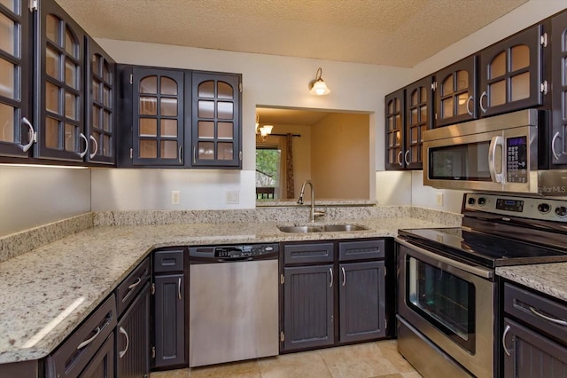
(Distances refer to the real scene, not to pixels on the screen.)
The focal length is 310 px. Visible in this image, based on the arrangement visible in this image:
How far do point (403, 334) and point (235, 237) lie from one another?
1.31 m

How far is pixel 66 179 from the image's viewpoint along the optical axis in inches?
80.4

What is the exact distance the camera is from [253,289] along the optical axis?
202 centimetres

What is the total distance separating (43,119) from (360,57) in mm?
2418

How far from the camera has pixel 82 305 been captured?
965 millimetres

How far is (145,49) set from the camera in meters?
2.47

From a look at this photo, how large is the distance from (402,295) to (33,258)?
7.06 feet

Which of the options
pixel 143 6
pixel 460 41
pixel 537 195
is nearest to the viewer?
pixel 537 195

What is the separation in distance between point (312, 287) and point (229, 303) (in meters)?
0.57

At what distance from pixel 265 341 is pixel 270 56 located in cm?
227

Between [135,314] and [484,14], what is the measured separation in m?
2.80

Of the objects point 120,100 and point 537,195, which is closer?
point 537,195

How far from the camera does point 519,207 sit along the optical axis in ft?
5.79

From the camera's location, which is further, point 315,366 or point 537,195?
point 315,366

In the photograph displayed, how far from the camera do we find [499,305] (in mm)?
1374

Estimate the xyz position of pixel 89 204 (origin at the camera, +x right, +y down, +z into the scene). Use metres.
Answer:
(-1.50, 0.12, 2.37)

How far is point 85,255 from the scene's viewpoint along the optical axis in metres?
1.55

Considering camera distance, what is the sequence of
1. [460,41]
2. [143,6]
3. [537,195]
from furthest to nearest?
[460,41] → [143,6] → [537,195]

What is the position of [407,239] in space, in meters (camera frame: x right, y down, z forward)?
(0.83, 0.33, 2.05)

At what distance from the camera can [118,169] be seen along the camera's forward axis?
2.46m

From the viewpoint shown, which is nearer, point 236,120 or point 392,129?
point 236,120

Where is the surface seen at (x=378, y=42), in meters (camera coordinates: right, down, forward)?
(0.76, -1.18, 2.46)

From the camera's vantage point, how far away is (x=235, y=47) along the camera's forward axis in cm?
255
